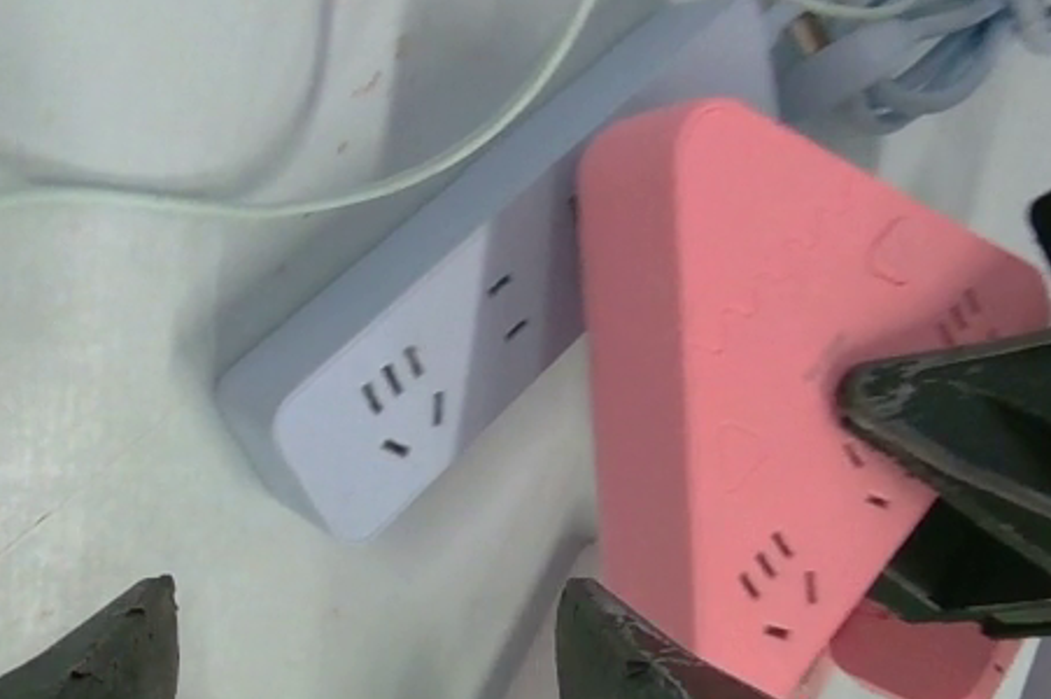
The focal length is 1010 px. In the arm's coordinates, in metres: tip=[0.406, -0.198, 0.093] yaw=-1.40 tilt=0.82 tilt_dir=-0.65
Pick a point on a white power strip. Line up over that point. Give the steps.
White power strip: at (367, 390)
Going straight down, the gripper lands at: (123, 458)
Offset right in the picture ≈ 0.043 m
Offset up in the picture ≈ 0.014 m
Picture right, in the arm's axes = (cos(yaw), sin(yaw)) = (cos(-1.40), sin(-1.40)) = (0.170, -0.985)
Picture up, in the arm's axes = (-sin(yaw), cos(yaw)) = (0.985, 0.170)
Move = offset right · picture right + offset up · picture up = 0.043 · (0.170, -0.985) + 0.014 · (0.985, 0.170) = (0.021, -0.040) m
Target = tip + move = (0.406, -0.198) + (0.021, -0.040) = (0.427, -0.238) m
Distance to move = √(0.021² + (-0.040)²) = 0.045 m
Lined up already (within 0.02 m)? 0.045 ≥ 0.02, so no
